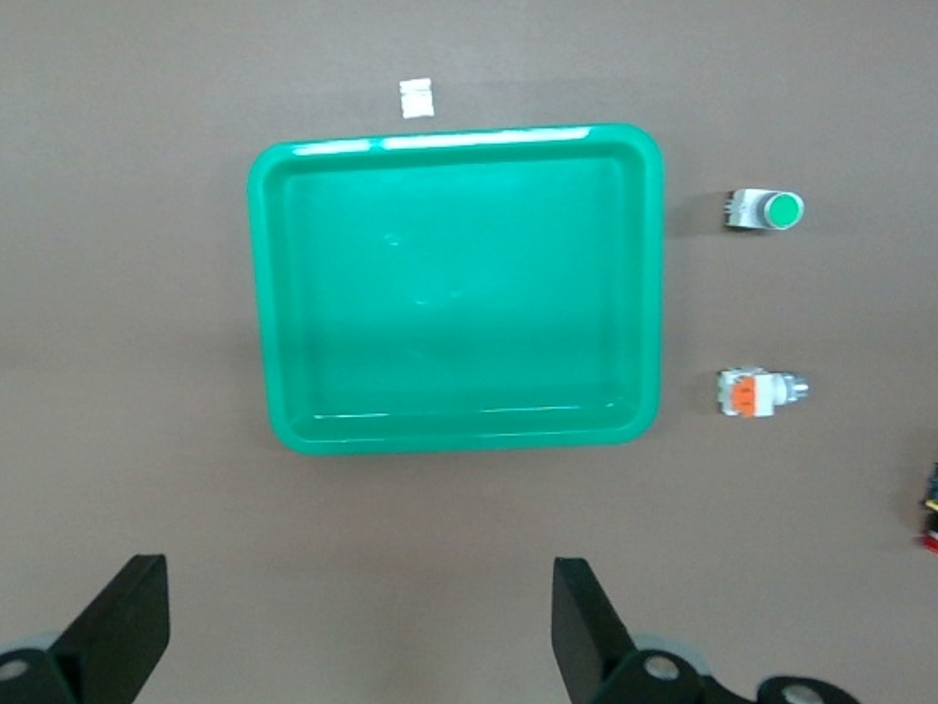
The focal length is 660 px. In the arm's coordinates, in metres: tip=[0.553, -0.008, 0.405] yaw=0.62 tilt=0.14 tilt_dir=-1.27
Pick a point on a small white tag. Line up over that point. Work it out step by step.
Small white tag: pixel (415, 95)
Going straight down, the gripper lands at: (411, 292)
Error right in the image ≈ 0.006 m
Error up in the image ≈ 0.164 m
Image right, in the arm's axes = (cos(yaw), sin(yaw)) = (cos(0.62), sin(0.62)) = (0.814, 0.581)
Image up, in the arm's axes = (-sin(yaw), cos(yaw)) = (-0.581, 0.814)
Move = error right · image right + error up · image up = 0.006 · (0.814, 0.581) + 0.164 · (-0.581, 0.814) = (-0.090, 0.137) m
New position = tip + move = (0.553, -0.008) + (-0.090, 0.137) = (0.463, 0.129) m
Length of the move = √((-0.090)² + 0.137²) = 0.164 m
Lined up already (within 0.02 m)? 0.164 ≥ 0.02, so no
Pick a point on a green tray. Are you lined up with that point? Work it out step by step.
Green tray: pixel (456, 284)
Going straight down, the gripper lands at: (411, 292)
Error right in the image ≈ 0.039 m
Error up in the image ≈ 0.007 m
Image right, in the arm's axes = (cos(yaw), sin(yaw)) = (cos(0.62), sin(0.62)) = (0.814, 0.581)
Image up, in the arm's axes = (-sin(yaw), cos(yaw)) = (-0.581, 0.814)
Move = error right · image right + error up · image up = 0.039 · (0.814, 0.581) + 0.007 · (-0.581, 0.814) = (0.028, 0.028) m
New position = tip + move = (0.553, -0.008) + (0.028, 0.028) = (0.581, 0.020) m
Length of the move = √(0.028² + 0.028²) = 0.040 m
Lined up (within 0.02 m)? 0.040 ≥ 0.02, so no
